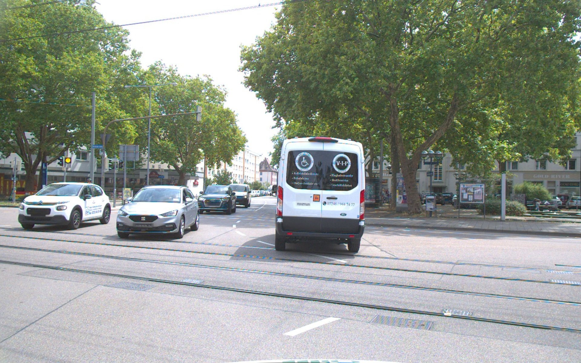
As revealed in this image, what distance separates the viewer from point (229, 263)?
9.29 metres

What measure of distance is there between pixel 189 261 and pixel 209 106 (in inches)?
2638

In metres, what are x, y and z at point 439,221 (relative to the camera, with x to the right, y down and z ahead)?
(7.36, 2.10, 24.88)

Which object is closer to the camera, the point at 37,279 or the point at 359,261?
the point at 37,279

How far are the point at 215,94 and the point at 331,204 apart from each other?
66598 millimetres

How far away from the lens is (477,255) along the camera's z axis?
11.3 meters

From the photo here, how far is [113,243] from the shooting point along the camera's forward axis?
494 inches

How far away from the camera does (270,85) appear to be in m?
28.5

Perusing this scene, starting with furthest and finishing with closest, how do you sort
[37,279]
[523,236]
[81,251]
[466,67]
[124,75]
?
[124,75]
[466,67]
[523,236]
[81,251]
[37,279]

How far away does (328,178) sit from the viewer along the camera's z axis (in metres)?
10.2

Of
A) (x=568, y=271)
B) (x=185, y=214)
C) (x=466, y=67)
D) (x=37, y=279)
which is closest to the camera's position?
(x=37, y=279)

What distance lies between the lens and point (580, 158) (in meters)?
70.9

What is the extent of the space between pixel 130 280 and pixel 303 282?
2.69 meters

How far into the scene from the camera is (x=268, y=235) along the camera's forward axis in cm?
1540

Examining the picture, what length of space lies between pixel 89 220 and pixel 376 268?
11.6 meters

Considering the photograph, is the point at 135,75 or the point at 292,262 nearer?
the point at 292,262

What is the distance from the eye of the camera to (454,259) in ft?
34.7

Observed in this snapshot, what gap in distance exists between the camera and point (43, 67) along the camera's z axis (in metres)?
41.9

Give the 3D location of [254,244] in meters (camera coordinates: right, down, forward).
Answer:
(-1.07, 1.66, 12.90)

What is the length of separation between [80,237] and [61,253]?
3.12 m

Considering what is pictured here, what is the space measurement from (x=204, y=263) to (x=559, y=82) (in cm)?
2094

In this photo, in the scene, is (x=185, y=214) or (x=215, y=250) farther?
(x=185, y=214)

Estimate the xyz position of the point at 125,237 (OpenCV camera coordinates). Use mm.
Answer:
(-4860, 1593, 13970)
